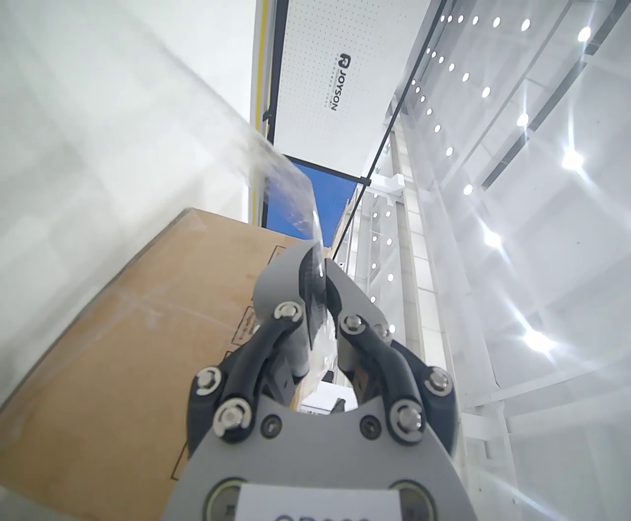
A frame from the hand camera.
How far is pixel x=443, y=443 from me, looking through this camera? No need to be exact. Answer in a sentence. The camera is 6 centimetres from pixel x=443, y=443.
How far is pixel x=217, y=29 from me, looking through this camera? No need to be exact. Answer in a sentence. The camera is 20 centimetres from pixel x=217, y=29.
How far is pixel x=256, y=454 from me, looking through this camera? No need to be exact. Answer in a sentence. The camera is 6 centimetres from pixel x=256, y=454.
How far is pixel x=71, y=296 from me, looking through this camera? No need to be exact. Answer in a sentence. The camera is 14 centimetres from pixel x=71, y=296.
How far is pixel x=114, y=282 from me, looking through this camera? No need to be exact. Answer in a sentence. The camera is 17 centimetres from pixel x=114, y=282.
How far is pixel x=307, y=39 from me, looking through this camera? No need to be exact. Answer in a sentence. The camera is 169 centimetres from pixel x=307, y=39.
Could you estimate how far pixel x=237, y=319 is from the camera? No need to be exact. Tell me briefly. 17 centimetres.
